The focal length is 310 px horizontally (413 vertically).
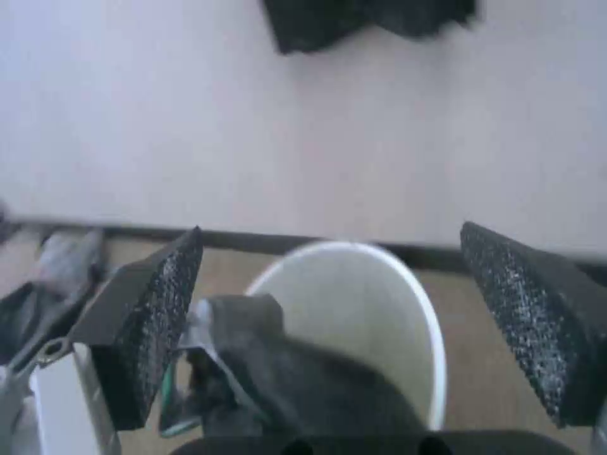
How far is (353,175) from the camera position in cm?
61.6

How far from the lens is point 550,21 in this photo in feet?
1.20

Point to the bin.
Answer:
(380,284)

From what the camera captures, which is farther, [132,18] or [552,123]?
[132,18]

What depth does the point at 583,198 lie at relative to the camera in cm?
47.2

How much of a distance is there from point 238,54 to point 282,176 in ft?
0.70

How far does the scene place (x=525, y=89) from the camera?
0.42 m

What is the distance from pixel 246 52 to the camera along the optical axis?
54.9 cm

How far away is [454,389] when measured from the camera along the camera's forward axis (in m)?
0.53

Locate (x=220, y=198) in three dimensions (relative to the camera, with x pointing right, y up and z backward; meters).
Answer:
(-0.226, 0.061, -0.826)

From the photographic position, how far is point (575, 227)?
0.50 m

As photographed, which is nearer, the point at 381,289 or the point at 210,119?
the point at 381,289

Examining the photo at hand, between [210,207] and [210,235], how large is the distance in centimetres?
8.8

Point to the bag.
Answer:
(296, 372)

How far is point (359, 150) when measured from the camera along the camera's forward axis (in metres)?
0.58

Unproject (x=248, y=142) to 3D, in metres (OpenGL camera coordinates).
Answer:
(-0.124, 0.141, -0.673)

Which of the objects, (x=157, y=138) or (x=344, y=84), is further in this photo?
(x=157, y=138)

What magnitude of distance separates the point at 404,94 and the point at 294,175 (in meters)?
0.27

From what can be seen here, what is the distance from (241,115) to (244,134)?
36 millimetres
